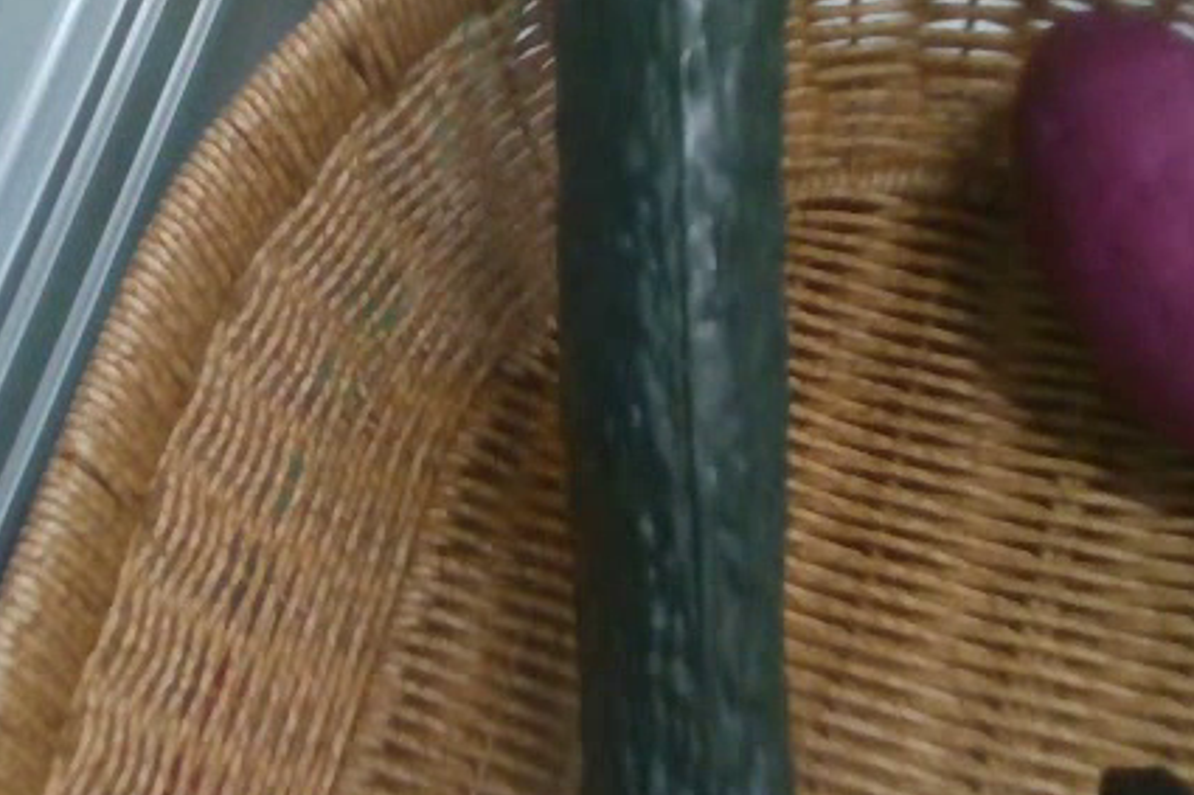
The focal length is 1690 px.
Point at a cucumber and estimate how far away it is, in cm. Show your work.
Position in the image: (681, 594)
Edges: (576, 504), (784, 501)
Apparent size = √((784 - 576)² + (504 - 501)²) = 208 px
Physical size ≈ 3.2 cm
Depth = focal length · physical size / apparent size = 1690 · 3.2 / 208 = 26.0 cm
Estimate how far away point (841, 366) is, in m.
0.336
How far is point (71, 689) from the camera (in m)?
0.297
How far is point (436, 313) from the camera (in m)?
0.348
